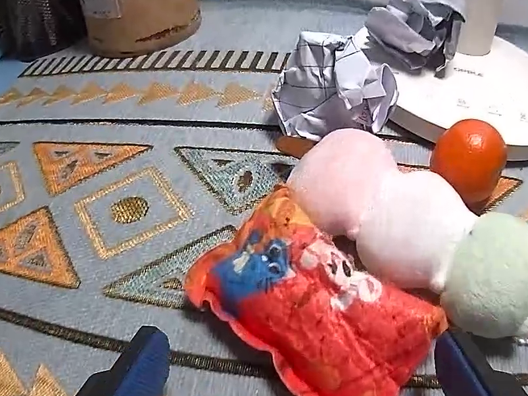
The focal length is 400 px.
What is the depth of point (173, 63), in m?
0.263
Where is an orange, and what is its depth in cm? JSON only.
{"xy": [469, 160], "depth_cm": 16.2}
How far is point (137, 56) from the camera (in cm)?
27.3
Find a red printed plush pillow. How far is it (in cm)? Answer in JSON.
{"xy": [312, 311], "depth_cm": 12.5}
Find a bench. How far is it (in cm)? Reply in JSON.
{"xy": [42, 245], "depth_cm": 16.5}
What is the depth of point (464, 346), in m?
0.099
